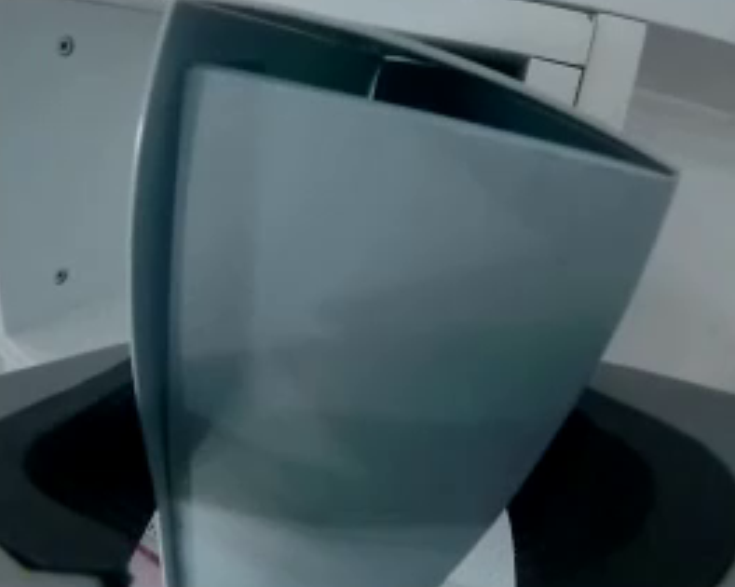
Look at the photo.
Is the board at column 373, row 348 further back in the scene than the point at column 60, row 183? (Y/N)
N
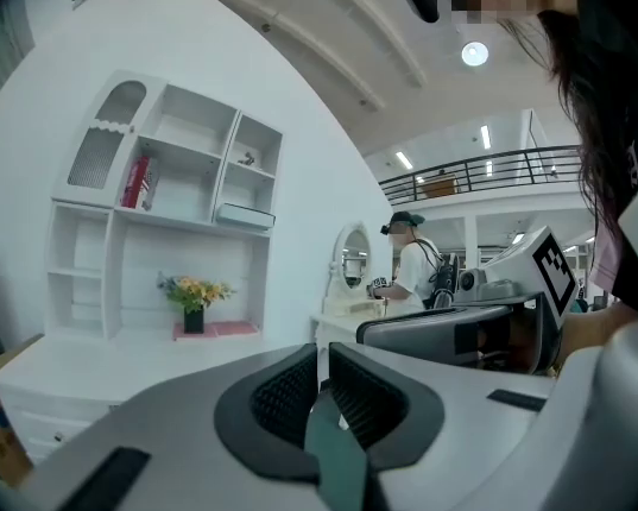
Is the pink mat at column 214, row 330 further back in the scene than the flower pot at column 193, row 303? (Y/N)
Y
